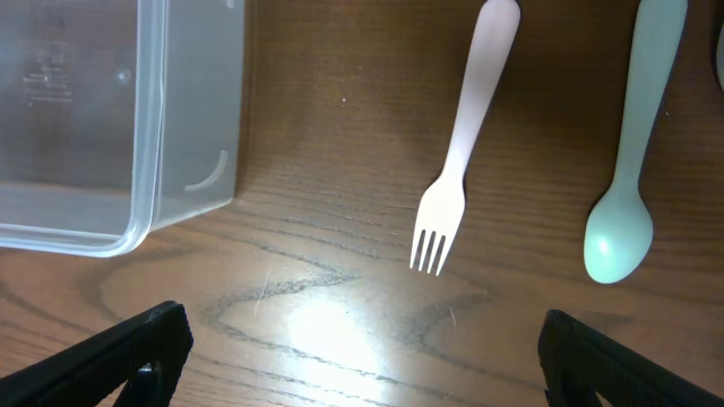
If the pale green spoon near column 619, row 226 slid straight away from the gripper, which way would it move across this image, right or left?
Right.
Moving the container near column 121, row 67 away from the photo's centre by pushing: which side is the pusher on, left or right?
Right.
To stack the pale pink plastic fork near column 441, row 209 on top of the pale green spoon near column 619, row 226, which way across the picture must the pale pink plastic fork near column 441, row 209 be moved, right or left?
Right.
